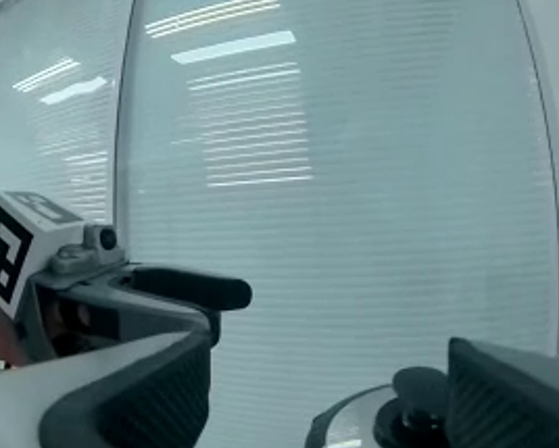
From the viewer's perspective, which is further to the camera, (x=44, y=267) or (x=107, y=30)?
(x=107, y=30)

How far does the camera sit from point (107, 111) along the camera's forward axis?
846mm

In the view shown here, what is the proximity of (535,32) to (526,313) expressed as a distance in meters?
0.624

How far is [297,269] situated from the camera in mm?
681

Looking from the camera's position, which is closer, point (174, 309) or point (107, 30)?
point (174, 309)

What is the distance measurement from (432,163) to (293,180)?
0.300 metres

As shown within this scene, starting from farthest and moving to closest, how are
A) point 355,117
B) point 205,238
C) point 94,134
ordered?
point 94,134 > point 205,238 > point 355,117

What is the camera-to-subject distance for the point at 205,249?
749mm

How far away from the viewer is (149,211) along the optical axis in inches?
31.55

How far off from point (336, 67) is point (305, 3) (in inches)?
8.17

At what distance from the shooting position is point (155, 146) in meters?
0.797

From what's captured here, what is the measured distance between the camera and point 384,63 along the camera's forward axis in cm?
61.6

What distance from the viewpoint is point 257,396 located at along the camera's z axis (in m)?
0.713

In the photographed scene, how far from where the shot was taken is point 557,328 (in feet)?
1.644

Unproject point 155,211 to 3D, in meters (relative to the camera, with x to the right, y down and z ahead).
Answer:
(-0.317, -0.028, 0.795)

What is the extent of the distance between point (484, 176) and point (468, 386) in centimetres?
62.3

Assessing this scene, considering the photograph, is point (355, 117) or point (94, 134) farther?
point (94, 134)

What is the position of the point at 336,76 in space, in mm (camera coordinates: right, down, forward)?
(123, -331, 649)

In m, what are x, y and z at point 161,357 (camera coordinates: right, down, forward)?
(-0.030, 0.033, 0.076)

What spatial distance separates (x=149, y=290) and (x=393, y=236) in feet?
1.628

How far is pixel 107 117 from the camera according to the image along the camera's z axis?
2.775ft

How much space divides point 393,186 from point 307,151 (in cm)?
19.9

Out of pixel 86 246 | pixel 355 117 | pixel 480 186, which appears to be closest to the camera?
pixel 86 246
